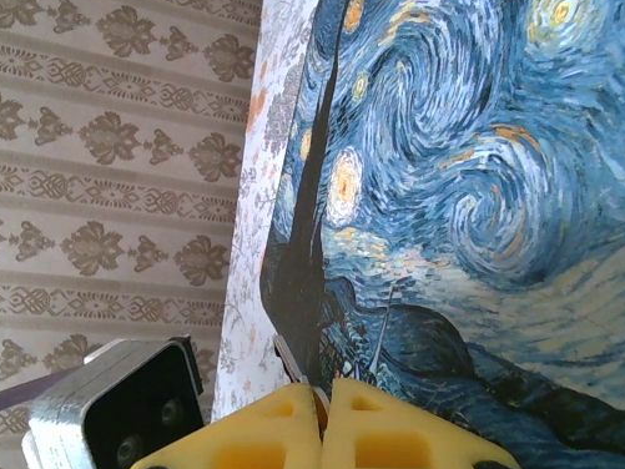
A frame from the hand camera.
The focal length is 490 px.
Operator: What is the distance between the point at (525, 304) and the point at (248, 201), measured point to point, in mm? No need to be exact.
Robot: Estimated: 475 millimetres.
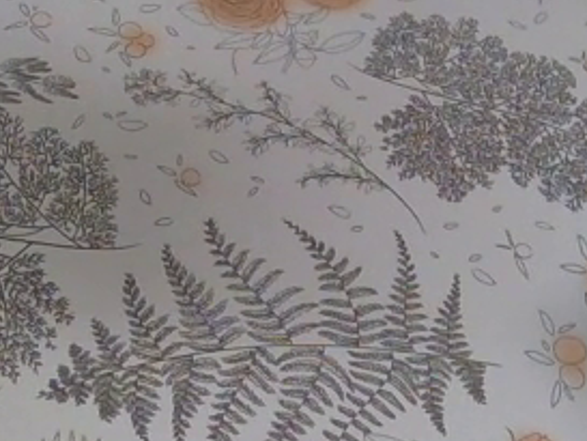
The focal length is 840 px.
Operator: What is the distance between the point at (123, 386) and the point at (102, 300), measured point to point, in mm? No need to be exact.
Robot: Estimated: 33 millimetres.
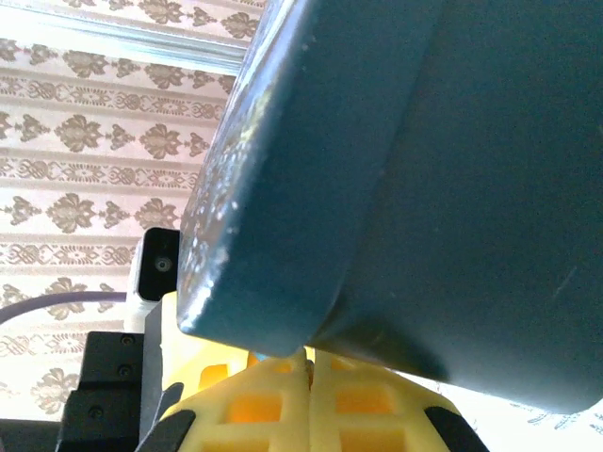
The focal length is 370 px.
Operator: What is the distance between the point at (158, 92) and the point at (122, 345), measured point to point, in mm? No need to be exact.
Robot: Estimated: 640 millimetres.
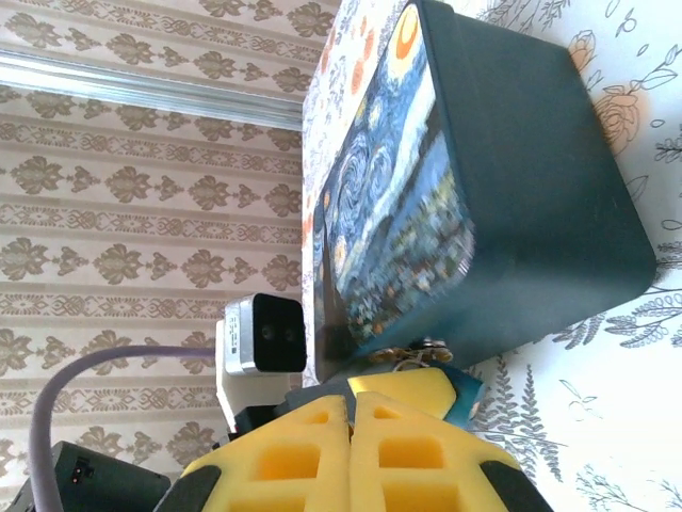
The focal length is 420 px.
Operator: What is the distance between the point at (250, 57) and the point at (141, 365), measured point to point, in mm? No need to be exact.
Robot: Estimated: 540 millimetres.
